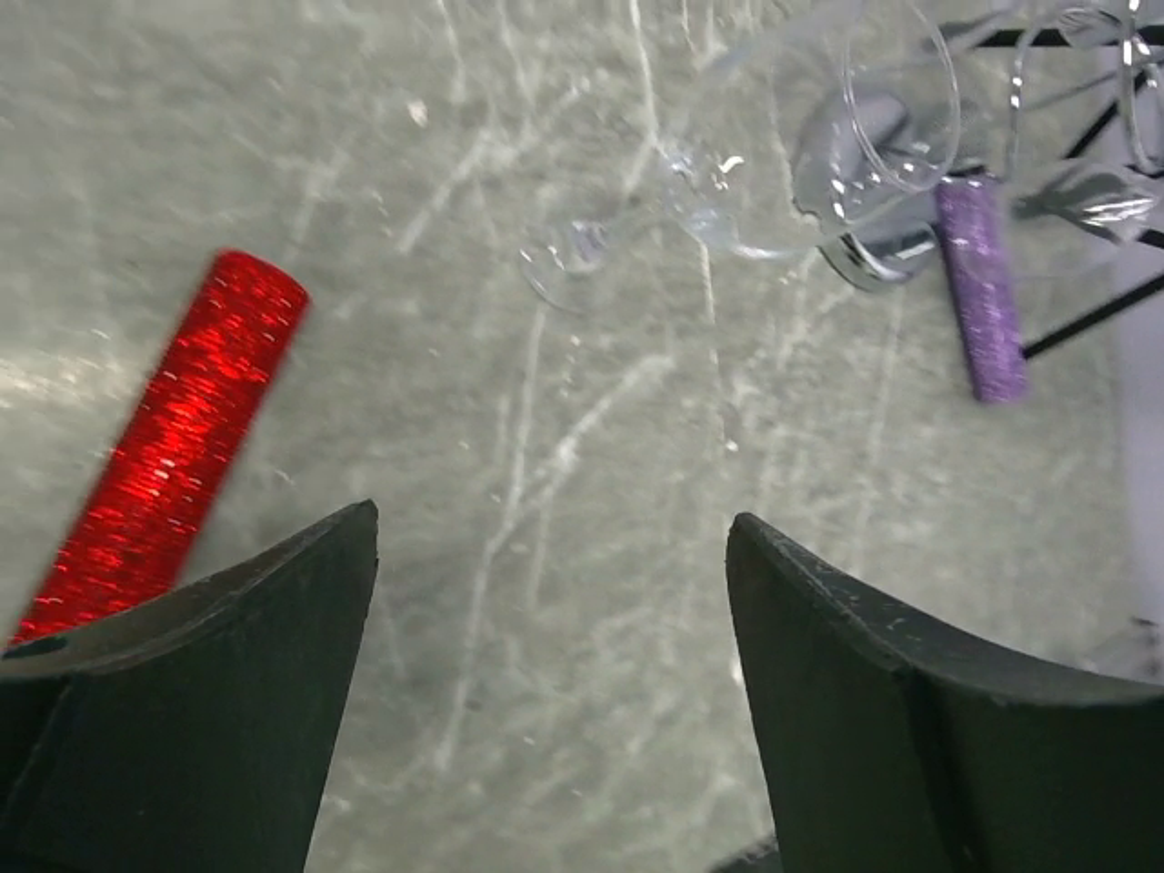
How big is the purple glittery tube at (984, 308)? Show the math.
True span: about 18.1 cm
Edges: (964, 179), (999, 403)
Span in pixels = sqrt((999 - 964)^2 + (403 - 179)^2) = 227 px
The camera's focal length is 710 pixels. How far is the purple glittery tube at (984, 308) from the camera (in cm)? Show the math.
Depth = focal length * true span / span in pixels = 710 * 18.1 / 227 = 56.6 cm
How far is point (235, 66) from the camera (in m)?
0.295
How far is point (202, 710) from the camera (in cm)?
8.2
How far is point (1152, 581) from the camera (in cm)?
78.6
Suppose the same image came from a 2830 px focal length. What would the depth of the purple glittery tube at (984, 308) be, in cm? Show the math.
Depth = focal length * true span / span in pixels = 2830 * 18.1 / 227 = 225.7 cm
